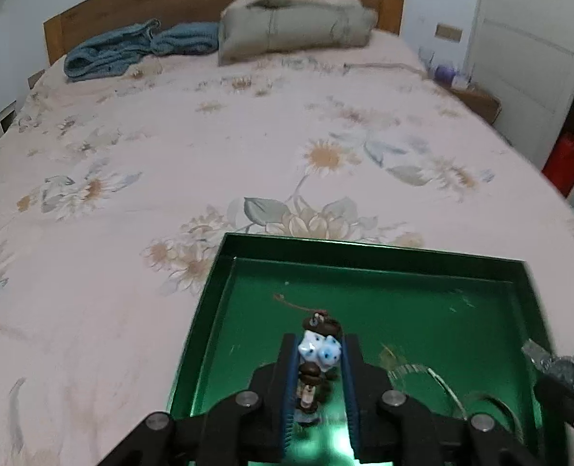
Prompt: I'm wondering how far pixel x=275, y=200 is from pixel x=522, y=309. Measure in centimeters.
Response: 29.4 centimeters

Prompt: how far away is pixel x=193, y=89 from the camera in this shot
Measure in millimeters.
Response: 709 millimeters

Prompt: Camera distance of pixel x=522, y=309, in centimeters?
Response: 21.6 centimeters

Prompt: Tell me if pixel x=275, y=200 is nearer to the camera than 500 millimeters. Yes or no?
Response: Yes

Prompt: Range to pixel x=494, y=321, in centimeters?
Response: 21.9 centimeters

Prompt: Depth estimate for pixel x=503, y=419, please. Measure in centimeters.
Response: 15.2 centimeters

